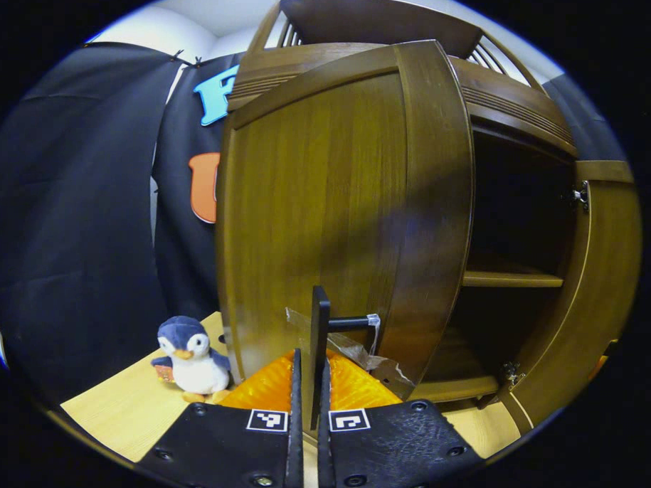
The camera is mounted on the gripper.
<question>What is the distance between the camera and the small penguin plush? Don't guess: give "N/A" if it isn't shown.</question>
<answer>296 mm</answer>
